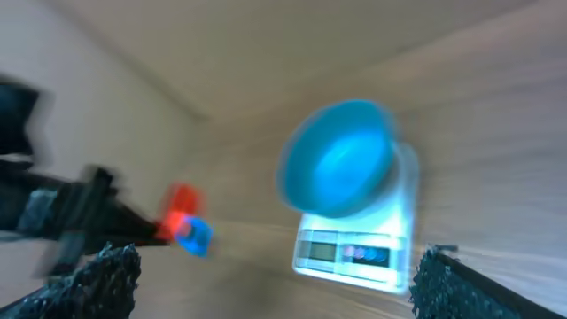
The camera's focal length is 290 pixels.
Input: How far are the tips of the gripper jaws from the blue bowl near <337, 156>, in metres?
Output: 0.363 metres
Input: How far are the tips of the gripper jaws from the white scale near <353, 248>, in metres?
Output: 0.304 metres
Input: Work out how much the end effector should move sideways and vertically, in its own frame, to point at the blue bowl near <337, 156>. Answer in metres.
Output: 0.085 metres right and 0.112 metres down
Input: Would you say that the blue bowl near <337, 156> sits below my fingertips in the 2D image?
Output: no
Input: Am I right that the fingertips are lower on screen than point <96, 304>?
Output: no
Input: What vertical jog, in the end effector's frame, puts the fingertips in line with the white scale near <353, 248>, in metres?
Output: 0.190 metres down
